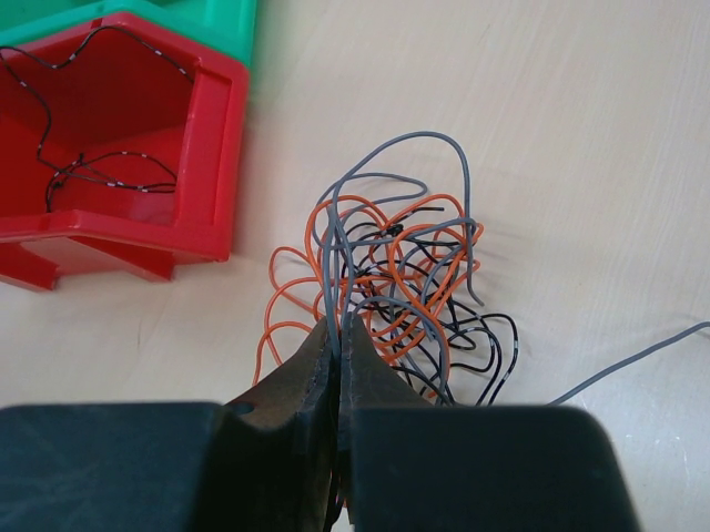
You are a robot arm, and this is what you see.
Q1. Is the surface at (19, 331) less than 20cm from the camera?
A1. No

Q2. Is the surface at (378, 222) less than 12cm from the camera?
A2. No

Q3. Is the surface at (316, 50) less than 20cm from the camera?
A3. No

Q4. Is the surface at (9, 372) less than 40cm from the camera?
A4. Yes

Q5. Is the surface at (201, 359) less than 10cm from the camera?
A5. No

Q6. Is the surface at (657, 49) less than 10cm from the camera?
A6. No

